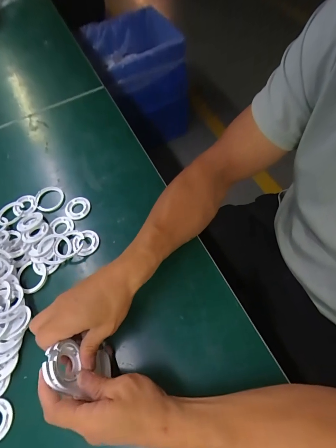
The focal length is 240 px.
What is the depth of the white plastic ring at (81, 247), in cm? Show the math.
Edges: (72, 242), (99, 242)
Real span ≈ 4.4 cm
Span in pixels = 99 - 72 = 27 px
Distance = focal length * real span / span in pixels = 240 * 4.4 / 27 = 39.1 cm
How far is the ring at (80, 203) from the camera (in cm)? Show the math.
Edges: (64, 209), (90, 209)
Real span ≈ 4.6 cm
Span in pixels = 90 - 64 = 26 px
Distance = focal length * real span / span in pixels = 240 * 4.6 / 26 = 42.5 cm
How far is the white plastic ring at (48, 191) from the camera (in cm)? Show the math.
Edges: (35, 199), (64, 199)
Real span ≈ 5.3 cm
Span in pixels = 64 - 35 = 29 px
Distance = focal length * real span / span in pixels = 240 * 5.3 / 29 = 43.9 cm
